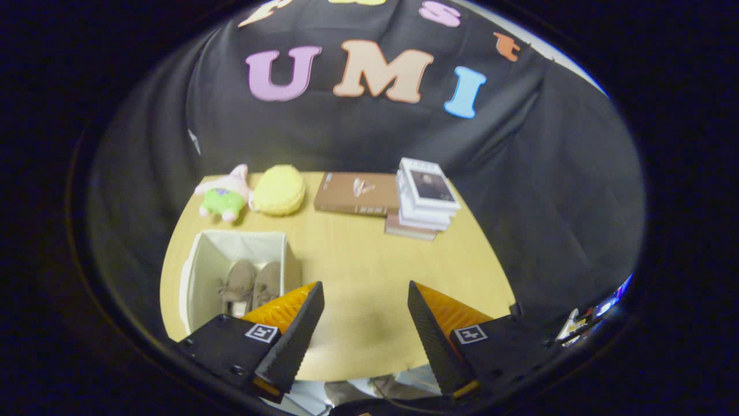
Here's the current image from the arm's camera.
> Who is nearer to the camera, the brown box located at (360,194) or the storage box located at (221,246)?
Should be the storage box.
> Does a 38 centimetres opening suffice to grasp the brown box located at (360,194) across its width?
Yes
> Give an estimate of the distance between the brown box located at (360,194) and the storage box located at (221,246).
About 43 centimetres.
